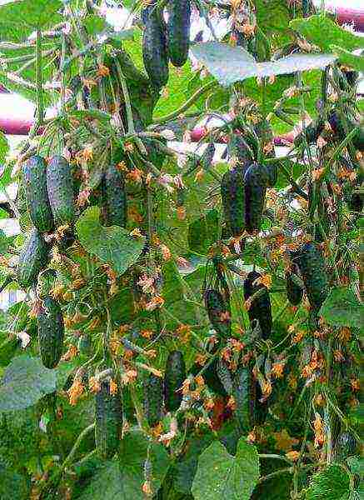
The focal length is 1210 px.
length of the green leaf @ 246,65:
17 centimetres
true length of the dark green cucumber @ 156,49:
12 centimetres
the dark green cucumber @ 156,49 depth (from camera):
174 centimetres
